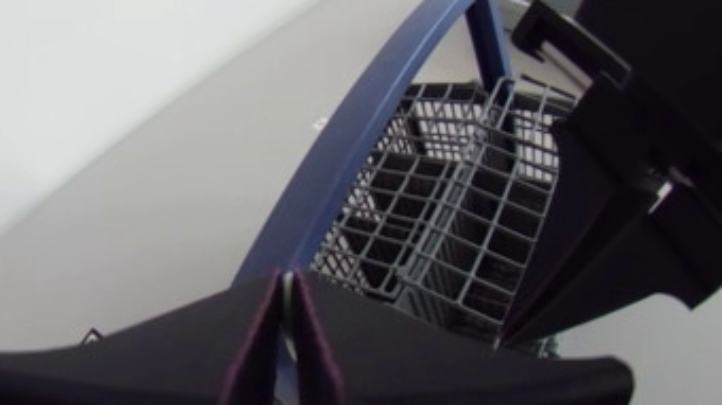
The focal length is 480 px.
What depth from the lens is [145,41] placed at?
0.62 m

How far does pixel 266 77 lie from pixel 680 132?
590 mm

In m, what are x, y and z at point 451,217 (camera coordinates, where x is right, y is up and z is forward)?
(0.044, -0.007, 0.229)

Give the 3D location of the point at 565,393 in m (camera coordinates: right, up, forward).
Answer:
(0.021, -0.019, 0.043)

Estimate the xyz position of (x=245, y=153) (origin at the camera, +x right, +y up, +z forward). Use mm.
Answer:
(-131, 55, 532)

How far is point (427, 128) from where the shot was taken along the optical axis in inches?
11.47

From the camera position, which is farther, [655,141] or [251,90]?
[251,90]

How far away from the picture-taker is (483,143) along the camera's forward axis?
253 mm

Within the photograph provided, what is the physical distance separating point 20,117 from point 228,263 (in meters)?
0.41

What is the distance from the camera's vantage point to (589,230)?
0.14m

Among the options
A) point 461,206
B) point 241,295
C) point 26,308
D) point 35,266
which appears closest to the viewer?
point 241,295

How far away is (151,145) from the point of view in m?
0.61

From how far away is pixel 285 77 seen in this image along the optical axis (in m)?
0.62

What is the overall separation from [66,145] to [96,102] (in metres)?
0.08

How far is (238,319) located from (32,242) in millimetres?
641

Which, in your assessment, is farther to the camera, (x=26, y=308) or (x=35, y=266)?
(x=35, y=266)

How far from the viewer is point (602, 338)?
0.940 feet

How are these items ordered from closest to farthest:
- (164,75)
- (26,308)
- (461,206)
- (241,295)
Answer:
(241,295), (461,206), (26,308), (164,75)

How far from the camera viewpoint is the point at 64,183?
2.052 feet

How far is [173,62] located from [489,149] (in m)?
0.57

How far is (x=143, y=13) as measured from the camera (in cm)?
59.6

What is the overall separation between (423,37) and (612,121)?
80 millimetres

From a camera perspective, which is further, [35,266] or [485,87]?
[35,266]
